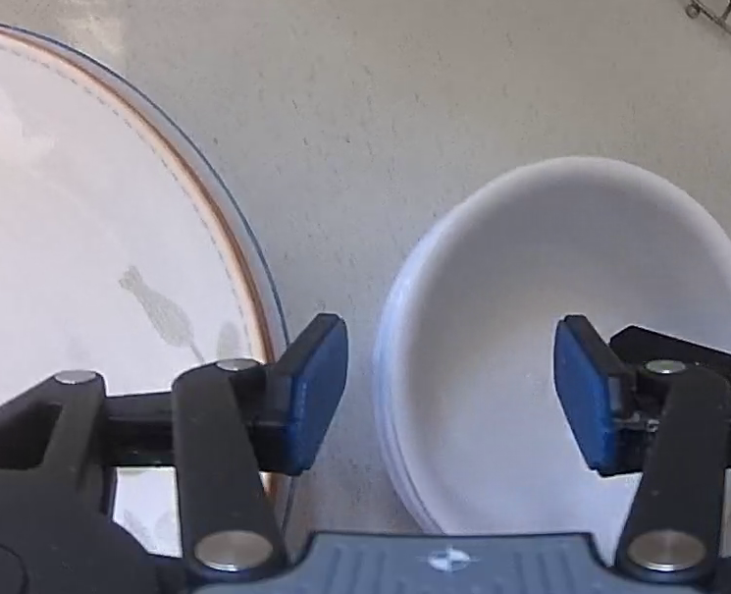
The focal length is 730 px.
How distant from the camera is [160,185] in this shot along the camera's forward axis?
17.5 cm

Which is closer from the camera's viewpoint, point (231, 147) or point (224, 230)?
point (224, 230)

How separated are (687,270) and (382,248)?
0.10 meters

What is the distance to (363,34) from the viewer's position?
0.24 metres

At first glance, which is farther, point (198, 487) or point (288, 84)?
point (288, 84)

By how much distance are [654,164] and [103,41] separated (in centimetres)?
20.8

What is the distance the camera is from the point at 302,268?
0.754ft

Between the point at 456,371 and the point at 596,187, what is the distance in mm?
67

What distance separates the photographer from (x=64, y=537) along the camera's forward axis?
0.07 meters

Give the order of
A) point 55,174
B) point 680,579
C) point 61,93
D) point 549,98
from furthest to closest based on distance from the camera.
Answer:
1. point 549,98
2. point 55,174
3. point 61,93
4. point 680,579

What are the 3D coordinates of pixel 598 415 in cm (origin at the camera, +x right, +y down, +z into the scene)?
(3.5, 1.9, 11.1)

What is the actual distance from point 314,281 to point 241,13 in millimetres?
92

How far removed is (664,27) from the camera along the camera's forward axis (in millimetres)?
280

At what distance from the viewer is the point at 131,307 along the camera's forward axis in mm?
200

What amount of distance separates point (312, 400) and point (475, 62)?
0.18 metres

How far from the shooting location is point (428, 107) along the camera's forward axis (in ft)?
0.81

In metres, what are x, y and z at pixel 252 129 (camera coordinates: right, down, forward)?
(-0.036, -0.052, 0.230)

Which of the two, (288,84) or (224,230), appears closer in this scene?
(224,230)

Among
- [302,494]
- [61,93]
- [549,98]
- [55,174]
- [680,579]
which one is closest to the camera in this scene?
[680,579]

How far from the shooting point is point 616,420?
107mm

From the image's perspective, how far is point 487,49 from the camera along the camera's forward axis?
0.26 m

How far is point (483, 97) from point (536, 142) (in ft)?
0.08

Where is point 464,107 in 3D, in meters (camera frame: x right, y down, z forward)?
(0.034, -0.066, 0.251)
